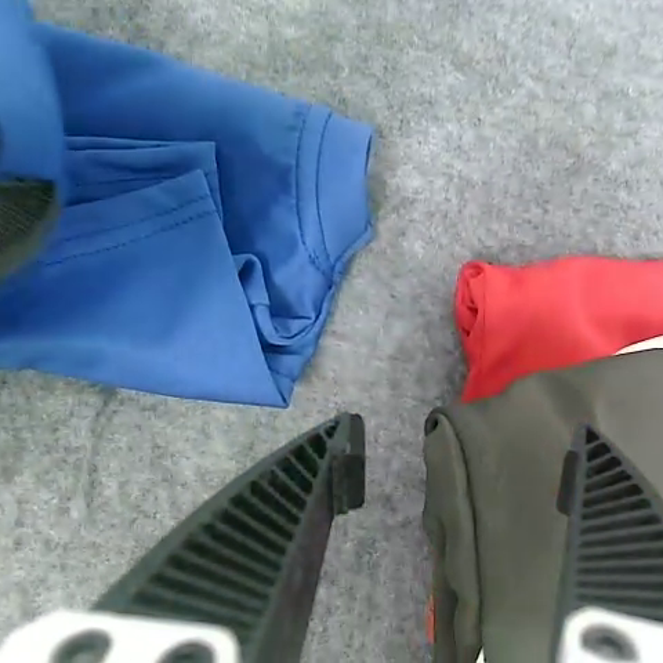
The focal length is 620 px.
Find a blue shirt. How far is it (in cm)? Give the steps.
Pixel: (160, 263)
Endpoints: (127, 388), (170, 58)
Size in the image = sqrt((170 - 127)^2 + (388 - 58)^2) = 333 px
Actual size ≈ 12.1 cm
Distance = focal length * actual size / size in the image = 620 * 12.1 / 333 = 22.5 cm
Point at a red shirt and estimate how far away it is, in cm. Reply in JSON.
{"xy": [602, 312], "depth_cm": 25.8}
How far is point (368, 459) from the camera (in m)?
0.252
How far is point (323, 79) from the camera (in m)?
0.262
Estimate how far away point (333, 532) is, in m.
0.246
